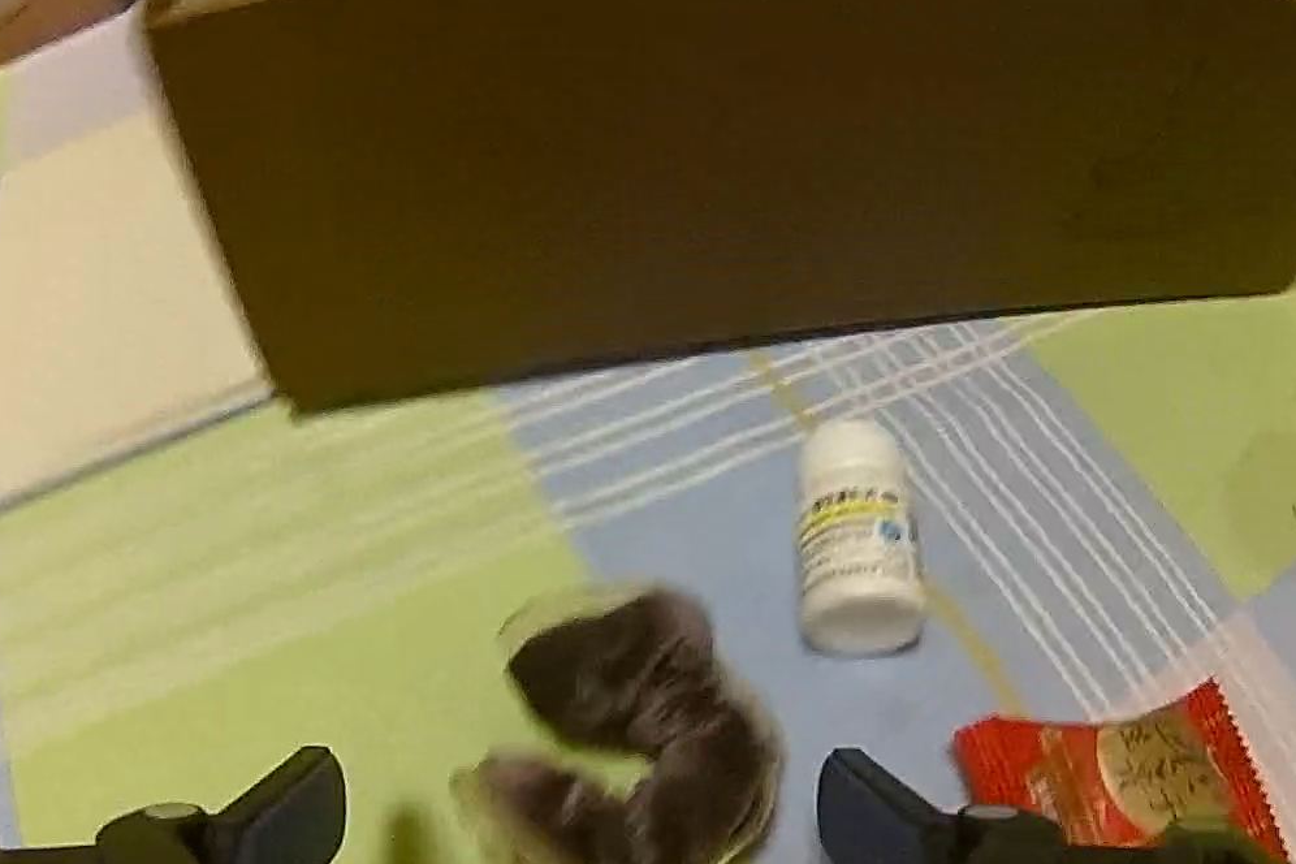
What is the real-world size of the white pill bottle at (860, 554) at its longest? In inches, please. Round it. Looks like 2 inches.
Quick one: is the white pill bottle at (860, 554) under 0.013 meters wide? nope
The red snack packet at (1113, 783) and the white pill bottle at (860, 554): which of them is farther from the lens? My answer is the white pill bottle.
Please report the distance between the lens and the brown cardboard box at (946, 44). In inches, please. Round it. Looks like 7 inches.
